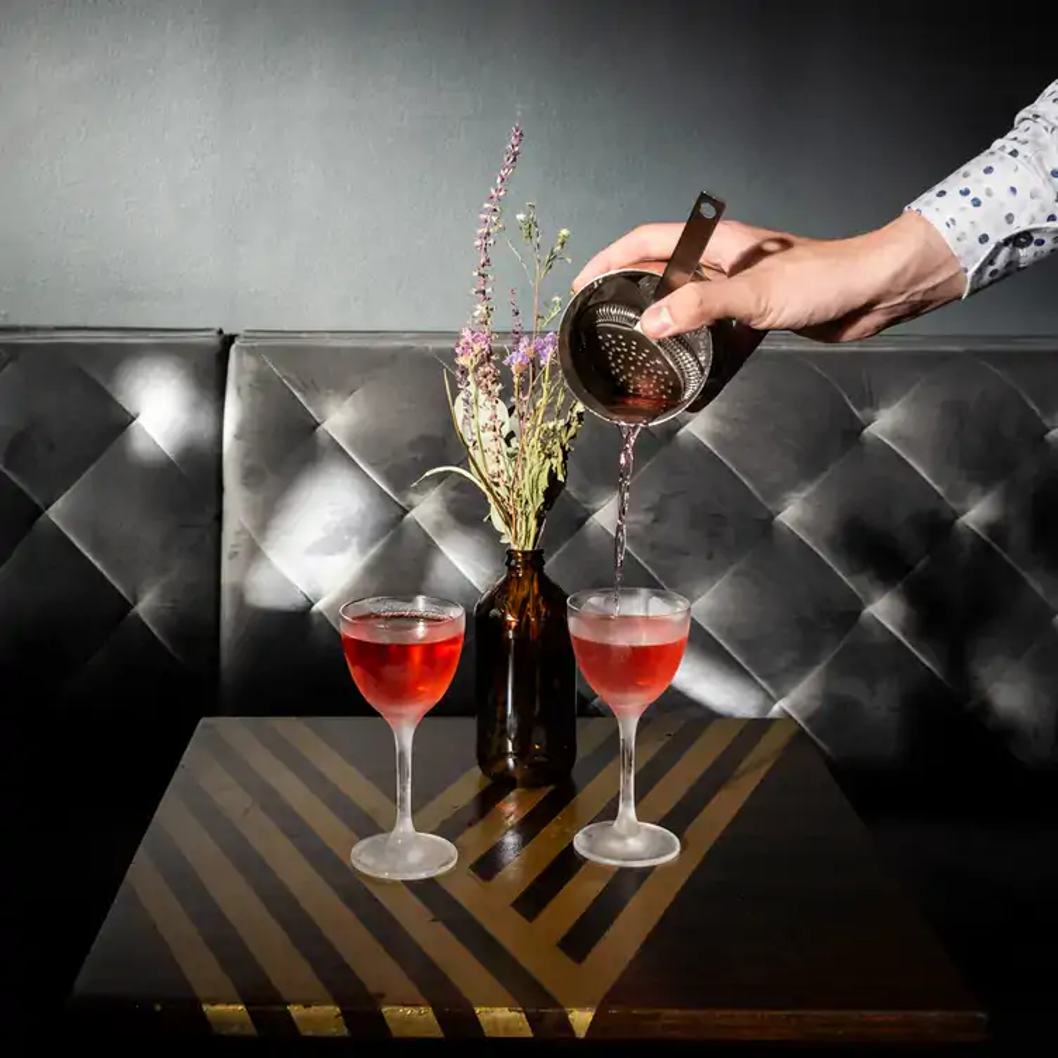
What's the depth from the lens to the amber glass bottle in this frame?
roughly 1.181 meters

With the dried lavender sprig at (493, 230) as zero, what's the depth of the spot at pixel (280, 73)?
roughly 0.517 meters

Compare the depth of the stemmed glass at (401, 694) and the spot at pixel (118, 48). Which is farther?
the spot at pixel (118, 48)

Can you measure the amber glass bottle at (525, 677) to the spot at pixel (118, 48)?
roughly 0.756 meters

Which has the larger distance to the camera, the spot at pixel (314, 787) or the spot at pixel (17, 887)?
the spot at pixel (17, 887)

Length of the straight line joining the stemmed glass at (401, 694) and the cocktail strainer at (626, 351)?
roughly 0.241 meters

